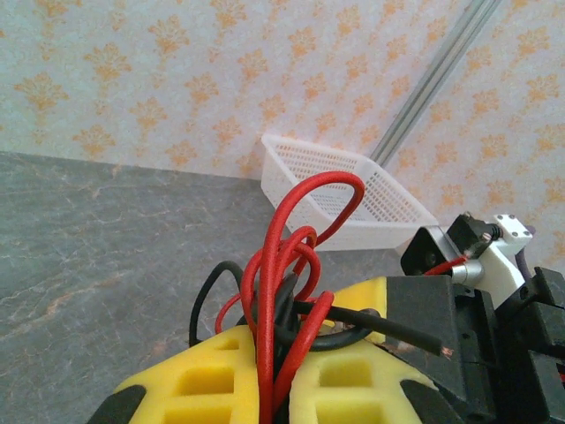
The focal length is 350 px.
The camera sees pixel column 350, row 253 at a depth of 67.9 centimetres.
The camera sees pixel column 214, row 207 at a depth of 60.3 centimetres.
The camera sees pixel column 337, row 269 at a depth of 61.5 centimetres.
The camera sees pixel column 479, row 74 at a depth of 70.7 centimetres.
